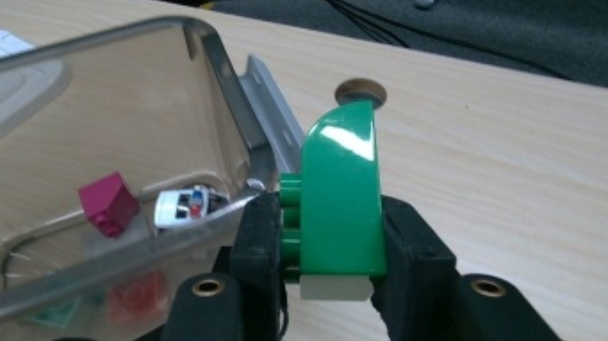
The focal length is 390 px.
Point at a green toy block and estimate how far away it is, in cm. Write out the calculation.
Location: (341, 195)
Endpoints: (280, 192), (378, 189)
Size in pixels = √((378 − 280)² + (192 − 189)²) = 98 px
Real size ≈ 2.4 cm
Distance = focal length × real size / size in pixels = 390 × 2.4 / 98 = 9.6 cm
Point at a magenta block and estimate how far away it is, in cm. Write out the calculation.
Location: (107, 202)
Endpoints: (95, 183), (125, 229)
Size in pixels = √((125 − 95)² + (229 − 183)²) = 55 px
Real size ≈ 4.1 cm
Distance = focal length × real size / size in pixels = 390 × 4.1 / 55 = 29.1 cm
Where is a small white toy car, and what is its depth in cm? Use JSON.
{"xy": [186, 206], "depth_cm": 26.2}
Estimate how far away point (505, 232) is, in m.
0.282
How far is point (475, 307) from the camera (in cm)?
6.3
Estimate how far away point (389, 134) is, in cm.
34.3
